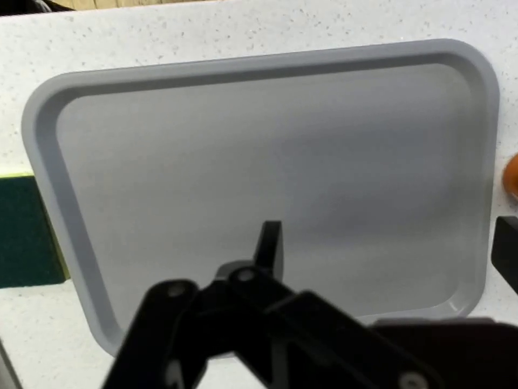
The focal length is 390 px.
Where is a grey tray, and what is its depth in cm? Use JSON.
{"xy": [267, 161], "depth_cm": 37.1}
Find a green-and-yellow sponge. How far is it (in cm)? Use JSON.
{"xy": [12, 232], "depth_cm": 35.9}
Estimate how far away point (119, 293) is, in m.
0.406
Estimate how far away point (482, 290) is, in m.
0.425
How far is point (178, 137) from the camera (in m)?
0.356
